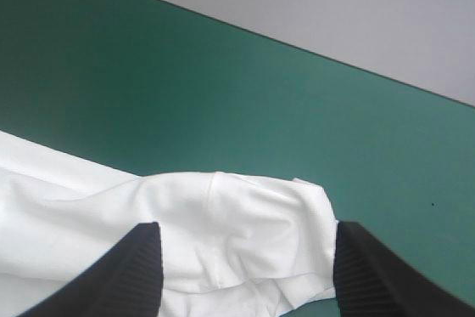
Prompt: How much reach is still needed along the approach axis to get level with the fabric located at column 248, row 240? Reply in plain English.
Response: The fabric located at column 248, row 240: 0.191 m.

Prompt: How far should the hand move laterally to line up with the fabric located at column 248, row 240? Reply in plain English.
Response: Something like 0.004 m right.

